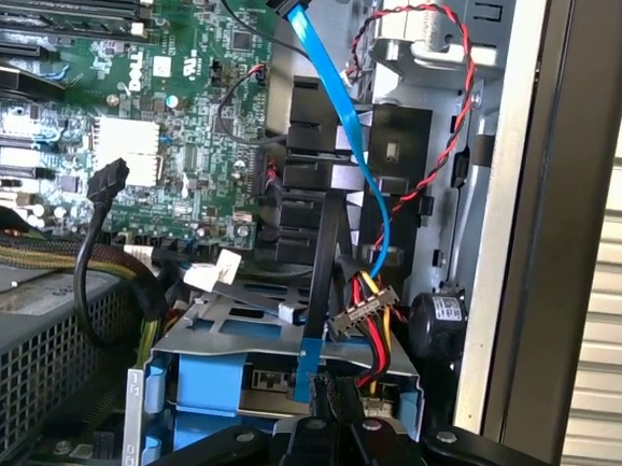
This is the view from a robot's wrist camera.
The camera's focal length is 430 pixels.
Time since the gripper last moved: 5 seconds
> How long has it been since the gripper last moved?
It has been 5 seconds since the gripper last moved.
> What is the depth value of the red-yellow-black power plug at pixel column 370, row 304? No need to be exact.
138 mm
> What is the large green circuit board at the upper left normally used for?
Connecting a computer's parts together
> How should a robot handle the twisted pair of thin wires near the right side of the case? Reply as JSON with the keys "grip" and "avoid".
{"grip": "hold gently, by the connector if it can be reached", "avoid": "pulling hard on the wires or snagging them on metal edges"}
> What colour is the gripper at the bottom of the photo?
The gripper is black.
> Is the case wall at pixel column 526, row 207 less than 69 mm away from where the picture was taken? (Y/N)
N
